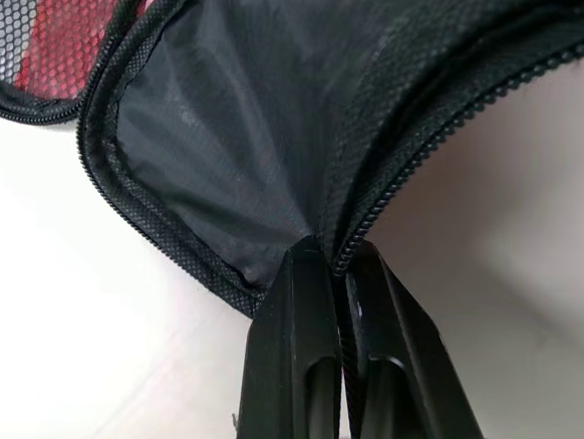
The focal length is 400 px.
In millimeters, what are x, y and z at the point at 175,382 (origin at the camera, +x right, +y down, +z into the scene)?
(-38, 53, 129)

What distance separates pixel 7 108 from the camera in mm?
157

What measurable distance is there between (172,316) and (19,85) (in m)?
0.119

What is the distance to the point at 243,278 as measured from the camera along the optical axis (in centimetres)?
11.1

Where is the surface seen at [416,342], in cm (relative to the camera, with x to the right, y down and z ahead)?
(2.0, 2.0, 6.4)

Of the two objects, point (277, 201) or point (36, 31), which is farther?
point (36, 31)

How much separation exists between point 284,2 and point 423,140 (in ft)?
0.225

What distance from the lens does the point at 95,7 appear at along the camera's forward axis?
15.5 centimetres

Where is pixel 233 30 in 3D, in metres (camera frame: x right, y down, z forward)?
(-0.018, -0.057, 0.117)

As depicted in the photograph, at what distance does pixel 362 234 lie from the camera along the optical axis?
6.9cm

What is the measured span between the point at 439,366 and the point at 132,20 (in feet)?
0.448

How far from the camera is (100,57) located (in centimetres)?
13.1

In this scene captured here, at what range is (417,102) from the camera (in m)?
0.063

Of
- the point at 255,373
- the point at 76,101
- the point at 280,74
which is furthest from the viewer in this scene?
the point at 76,101

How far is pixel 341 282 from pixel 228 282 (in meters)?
0.046

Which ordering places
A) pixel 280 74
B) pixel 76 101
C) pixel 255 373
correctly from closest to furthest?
pixel 255 373
pixel 280 74
pixel 76 101

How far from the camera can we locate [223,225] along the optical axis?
11.4 cm

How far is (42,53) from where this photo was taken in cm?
16.0

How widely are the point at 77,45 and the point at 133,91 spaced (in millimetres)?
50

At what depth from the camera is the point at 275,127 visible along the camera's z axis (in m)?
0.108

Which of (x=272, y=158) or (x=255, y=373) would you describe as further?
(x=272, y=158)

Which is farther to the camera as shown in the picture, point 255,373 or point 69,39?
point 69,39
